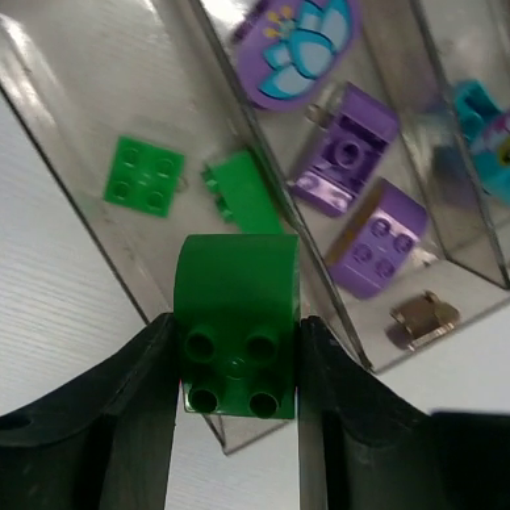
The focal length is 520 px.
[request] Give me the width of the green flat plate, please.
[reply] about 2.9 cm
[request] Determine the physical width of the green arched brick.
[reply] about 3.0 cm
[request] What depth does the camera see the purple flower disc at?
[reply] about 21.7 cm
[request] Checking: how far is the containers from my camera right now?
[reply] about 23.4 cm
[request] Can you measure the containers at pixel (x=49, y=63) to the green flat plate at pixel (x=143, y=172)?
[reply] about 7.1 cm
[request] Please report the distance between the lens and the green block.
[reply] about 23.2 cm
